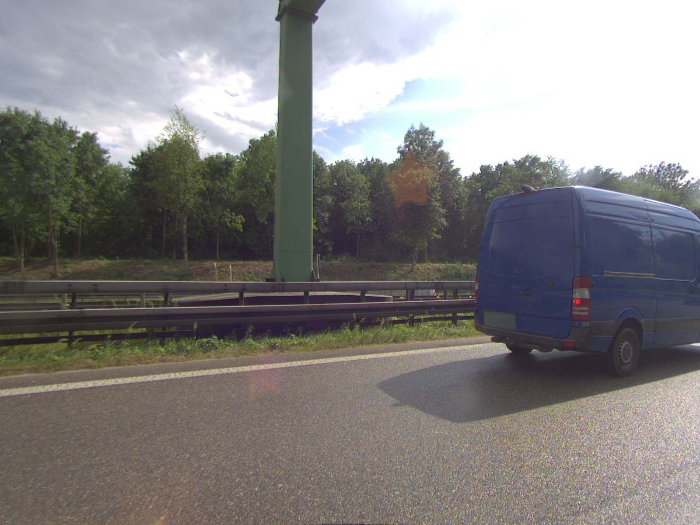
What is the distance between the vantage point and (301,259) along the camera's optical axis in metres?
9.39

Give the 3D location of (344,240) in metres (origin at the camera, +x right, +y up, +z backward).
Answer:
(-0.84, 3.43, -70.69)

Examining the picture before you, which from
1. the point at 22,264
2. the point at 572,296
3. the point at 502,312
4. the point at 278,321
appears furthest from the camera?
the point at 22,264

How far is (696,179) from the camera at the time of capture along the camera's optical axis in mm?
75406

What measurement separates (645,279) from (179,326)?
772cm

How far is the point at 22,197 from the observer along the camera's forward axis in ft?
133

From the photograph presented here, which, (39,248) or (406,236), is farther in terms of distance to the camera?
(39,248)

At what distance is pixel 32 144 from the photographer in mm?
40619

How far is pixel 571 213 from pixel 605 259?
88cm

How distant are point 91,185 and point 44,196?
17225 millimetres

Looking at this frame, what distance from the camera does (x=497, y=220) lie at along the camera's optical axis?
615 cm

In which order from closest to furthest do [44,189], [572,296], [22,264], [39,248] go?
[572,296] → [44,189] → [22,264] → [39,248]

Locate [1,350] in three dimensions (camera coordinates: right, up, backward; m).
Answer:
(-5.25, -1.27, -6.58)

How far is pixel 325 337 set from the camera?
315 inches

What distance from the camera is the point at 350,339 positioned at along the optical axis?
8.16m

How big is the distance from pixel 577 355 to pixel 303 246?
5.69 m

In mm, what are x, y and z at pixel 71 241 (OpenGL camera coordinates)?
(-38058, 2769, -59583)

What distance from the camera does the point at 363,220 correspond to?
5849 centimetres

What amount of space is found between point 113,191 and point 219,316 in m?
62.5

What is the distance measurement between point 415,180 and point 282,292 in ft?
132

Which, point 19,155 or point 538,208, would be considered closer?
point 538,208

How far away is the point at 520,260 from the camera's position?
5779 millimetres

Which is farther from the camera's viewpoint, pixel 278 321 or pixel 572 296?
pixel 278 321
